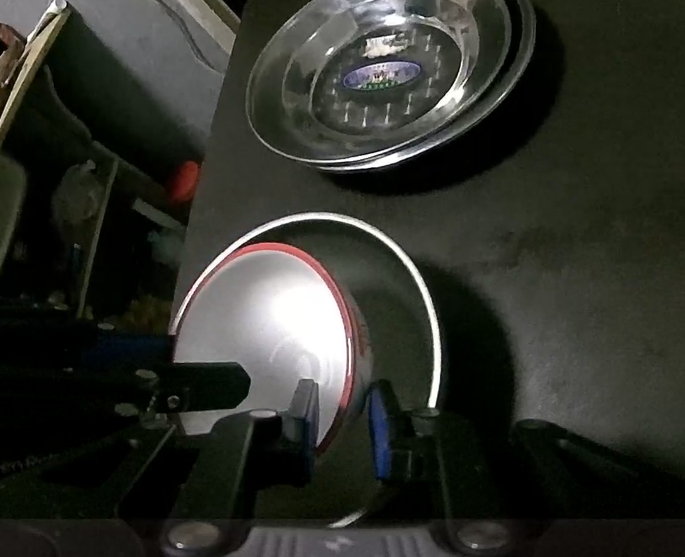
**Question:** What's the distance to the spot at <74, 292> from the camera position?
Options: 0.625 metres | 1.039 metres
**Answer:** 1.039 metres

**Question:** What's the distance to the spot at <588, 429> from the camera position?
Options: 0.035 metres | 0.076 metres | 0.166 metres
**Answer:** 0.166 metres

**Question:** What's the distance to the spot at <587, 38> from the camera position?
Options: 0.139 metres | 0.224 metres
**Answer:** 0.224 metres

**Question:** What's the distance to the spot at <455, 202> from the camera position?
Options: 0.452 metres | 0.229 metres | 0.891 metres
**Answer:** 0.229 metres

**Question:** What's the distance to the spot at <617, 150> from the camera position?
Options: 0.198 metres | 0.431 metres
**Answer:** 0.198 metres

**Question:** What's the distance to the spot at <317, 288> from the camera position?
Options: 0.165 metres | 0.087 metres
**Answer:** 0.165 metres

